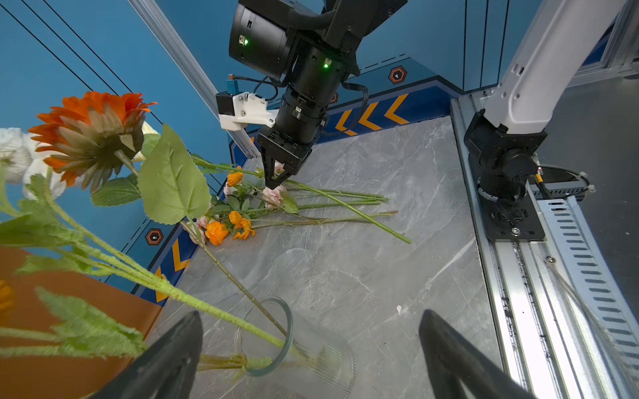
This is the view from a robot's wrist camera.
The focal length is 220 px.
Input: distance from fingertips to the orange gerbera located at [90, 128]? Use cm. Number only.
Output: 24.5
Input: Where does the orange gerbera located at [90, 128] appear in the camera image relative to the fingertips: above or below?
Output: Above
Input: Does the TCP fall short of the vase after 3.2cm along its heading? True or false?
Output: True
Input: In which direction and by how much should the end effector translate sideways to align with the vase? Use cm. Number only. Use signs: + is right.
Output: 0.2
